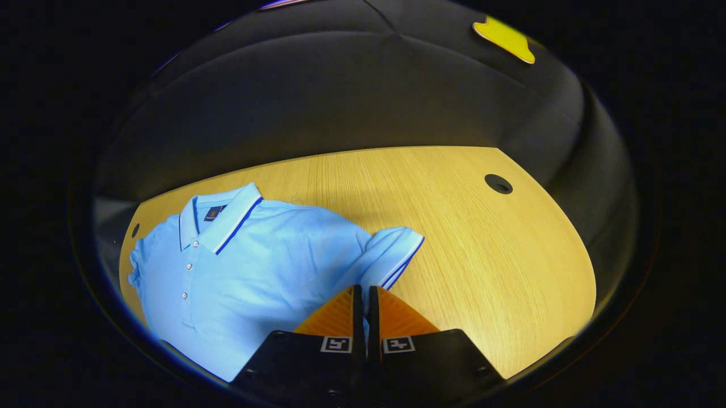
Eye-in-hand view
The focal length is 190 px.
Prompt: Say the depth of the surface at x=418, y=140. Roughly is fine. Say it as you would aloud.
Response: Twelve inches

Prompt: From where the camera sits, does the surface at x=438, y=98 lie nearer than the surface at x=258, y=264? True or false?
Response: False

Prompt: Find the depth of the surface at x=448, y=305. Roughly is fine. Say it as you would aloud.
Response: Five inches

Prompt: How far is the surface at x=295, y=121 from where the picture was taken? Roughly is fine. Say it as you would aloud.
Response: Nine inches

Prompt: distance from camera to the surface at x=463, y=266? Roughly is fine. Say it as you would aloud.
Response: Six inches

